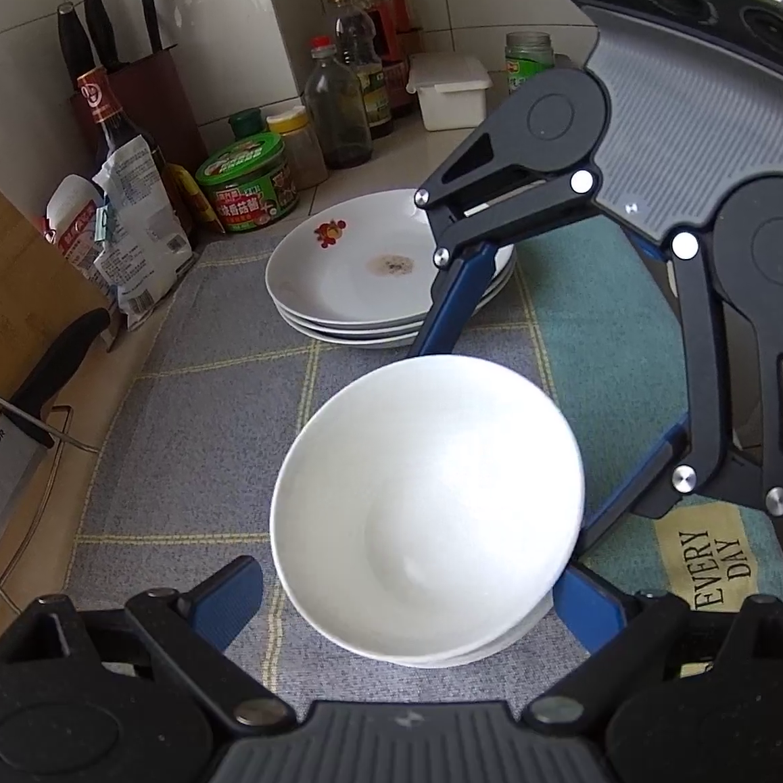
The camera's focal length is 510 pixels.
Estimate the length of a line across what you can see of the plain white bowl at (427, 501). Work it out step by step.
Real size ≈ 10.7 cm
Edges: (322, 634), (531, 383)
Size in pixels = √((531 - 322)² + (634 - 383)²) = 327 px
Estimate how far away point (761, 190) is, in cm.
9.1
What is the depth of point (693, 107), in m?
0.098
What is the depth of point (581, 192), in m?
0.130
